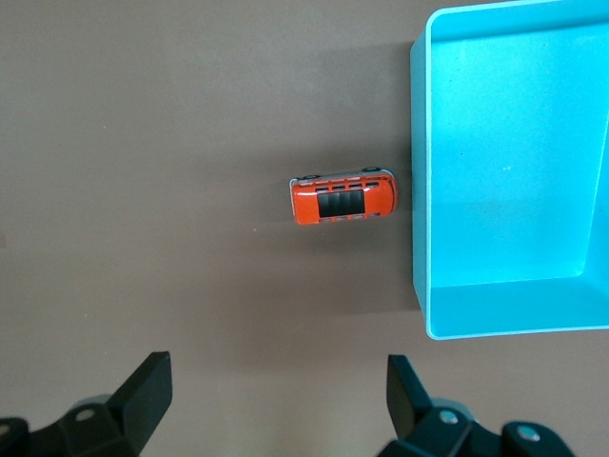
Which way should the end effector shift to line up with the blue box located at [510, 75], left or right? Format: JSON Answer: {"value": "right"}
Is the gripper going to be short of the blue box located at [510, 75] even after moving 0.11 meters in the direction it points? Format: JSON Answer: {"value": true}
